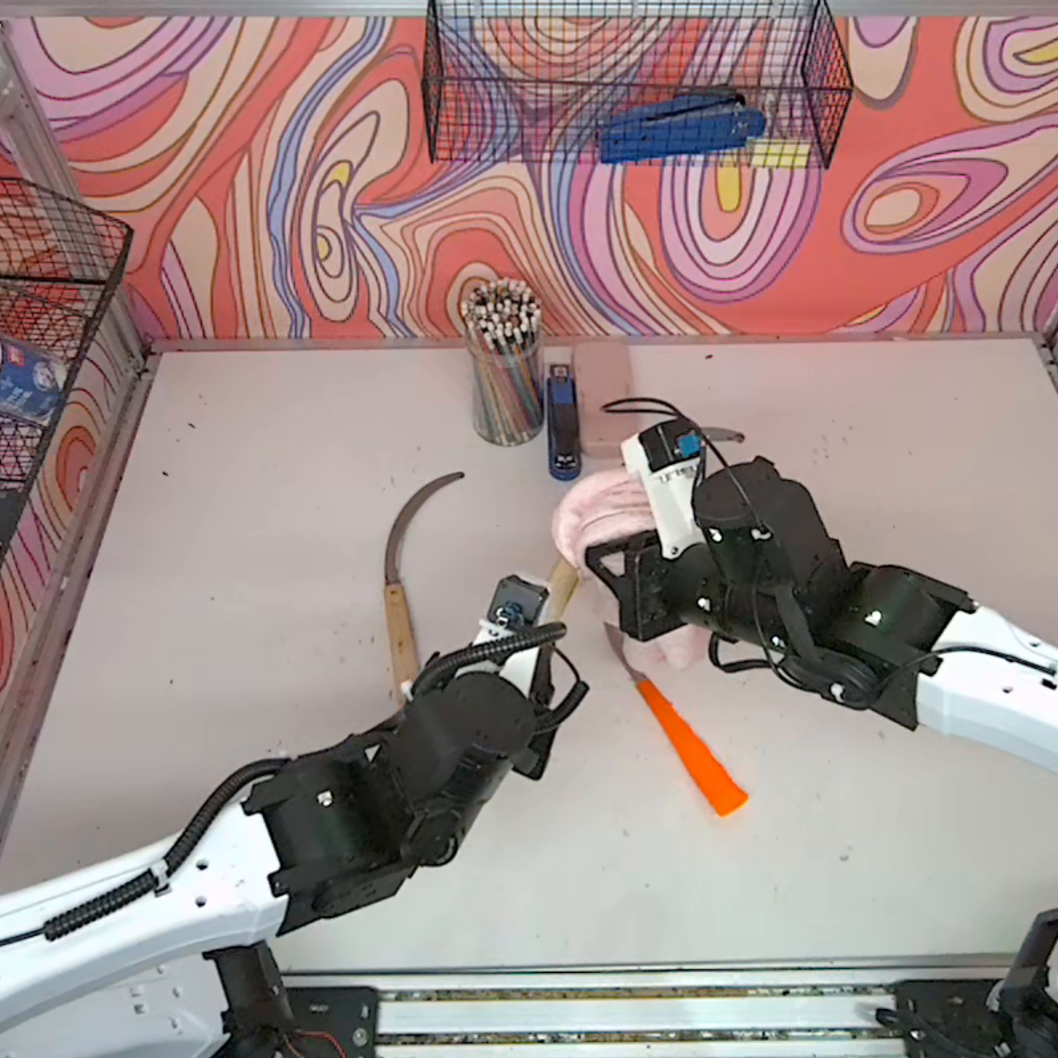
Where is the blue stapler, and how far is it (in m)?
(562, 391), 1.140 m
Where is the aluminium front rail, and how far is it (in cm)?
(347, 1038), 74.3 cm
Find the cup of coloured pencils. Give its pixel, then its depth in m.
(507, 384), 1.051 m
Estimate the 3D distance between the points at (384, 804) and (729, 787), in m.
0.397
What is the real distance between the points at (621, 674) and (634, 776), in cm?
9.7
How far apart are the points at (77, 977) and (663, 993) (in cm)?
48.6
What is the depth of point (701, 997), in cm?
77.7
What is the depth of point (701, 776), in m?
0.871
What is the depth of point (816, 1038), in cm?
76.2
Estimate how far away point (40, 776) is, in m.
0.898
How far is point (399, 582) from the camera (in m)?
1.003
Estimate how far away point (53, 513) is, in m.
1.081
